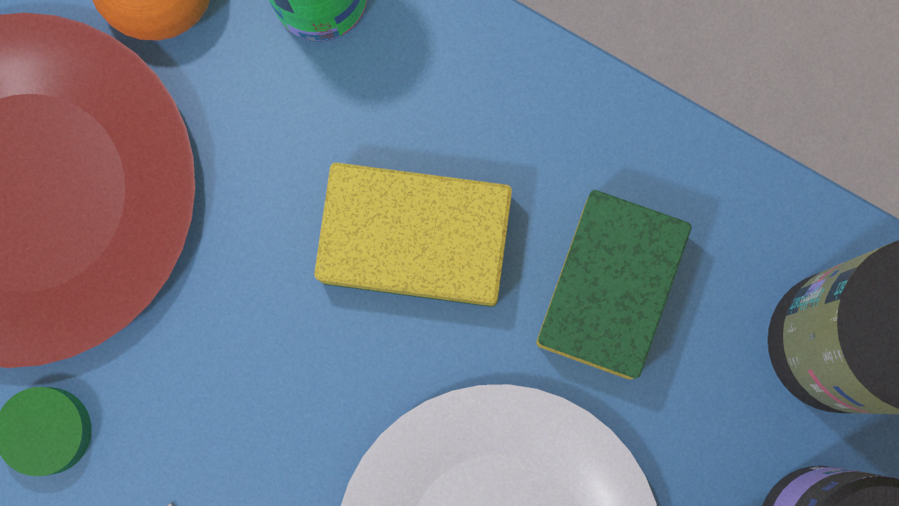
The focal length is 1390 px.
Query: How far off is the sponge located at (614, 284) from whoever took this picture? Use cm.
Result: 71.4 centimetres.
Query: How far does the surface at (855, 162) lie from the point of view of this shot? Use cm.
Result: 157.3 centimetres.
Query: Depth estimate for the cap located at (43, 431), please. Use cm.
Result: 73.2 centimetres.
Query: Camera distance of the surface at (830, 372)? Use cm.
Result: 62.7 centimetres.
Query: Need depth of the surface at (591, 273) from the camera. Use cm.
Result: 71.5 centimetres.
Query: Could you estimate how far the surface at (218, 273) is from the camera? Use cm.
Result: 75.7 centimetres.
